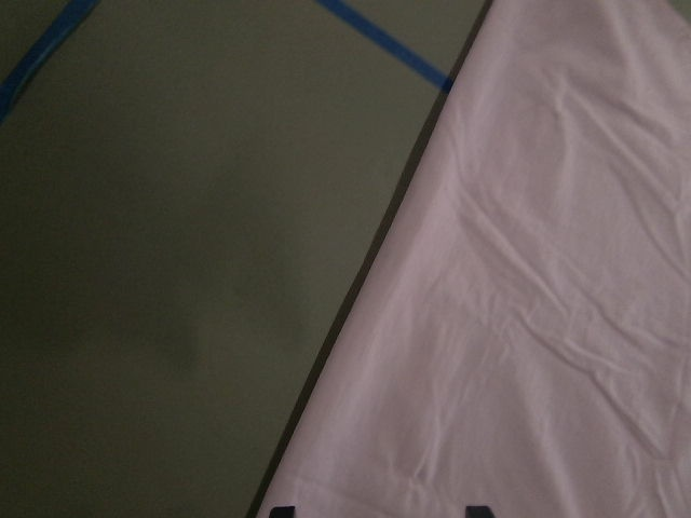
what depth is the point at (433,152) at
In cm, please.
Looking through the camera, the point at (433,152) is about 30.2 centimetres away.
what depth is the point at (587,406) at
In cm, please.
Looking through the camera, the point at (587,406) is about 31.7 centimetres away.
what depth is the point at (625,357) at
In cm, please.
Looking through the camera, the point at (625,357) is about 32.6 centimetres away.
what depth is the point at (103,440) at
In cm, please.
Looking through the camera, the point at (103,440) is about 22.9 centimetres away.
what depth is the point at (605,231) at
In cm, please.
Looking through the camera, the point at (605,231) is about 33.0 centimetres away.
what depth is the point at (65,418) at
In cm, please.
Looking through the camera, the point at (65,418) is about 22.5 centimetres away.
